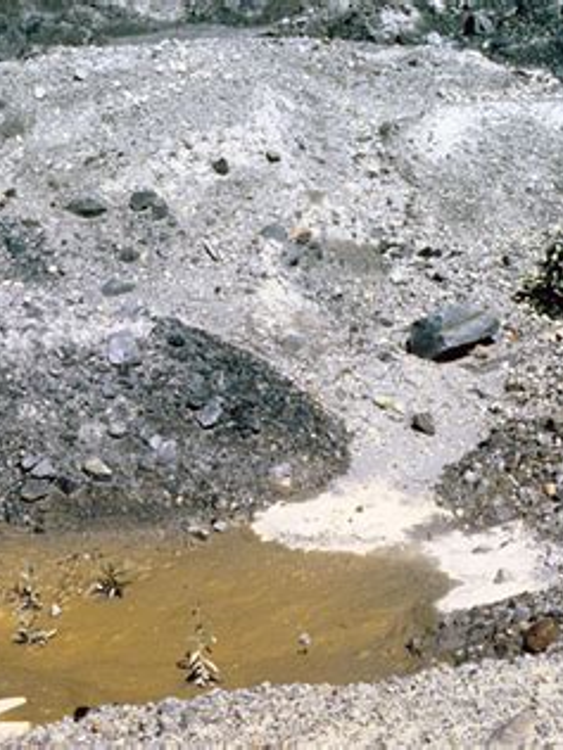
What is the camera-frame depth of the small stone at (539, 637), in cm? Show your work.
Opposite edges: (524, 651), (557, 619)
Real span across the view ≈ 34.0 cm
Apparent span = √((557 − 524)² + (651 − 619)²) = 46 px
Focal length ≈ 1480 px
Depth = focal length × real span ÷ apparent span = 1480 × 34.0 ÷ 46 = 1093.9 cm
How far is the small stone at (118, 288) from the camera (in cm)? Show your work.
Opposite edges: (101, 290), (135, 283)
Real span across the view ≈ 35.7 cm
Apparent span = √((135 − 101)² + (290 − 283)²) = 35 px
Depth = focal length × real span ÷ apparent span = 1480 × 35.7 ÷ 35 = 1509.6 cm
